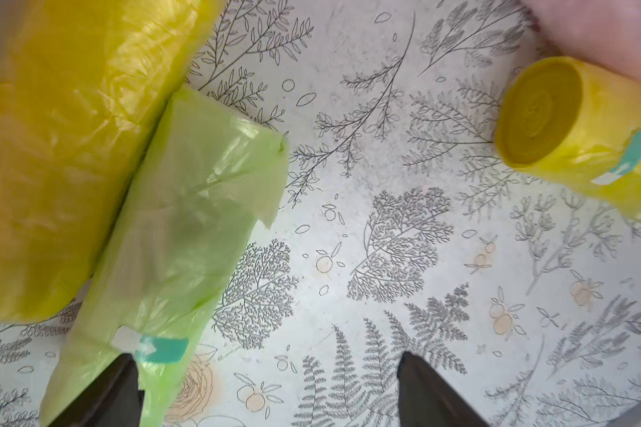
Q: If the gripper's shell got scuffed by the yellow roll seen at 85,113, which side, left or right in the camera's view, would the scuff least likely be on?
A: Right.
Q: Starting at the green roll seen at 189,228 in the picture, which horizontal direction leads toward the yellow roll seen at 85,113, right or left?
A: Left.
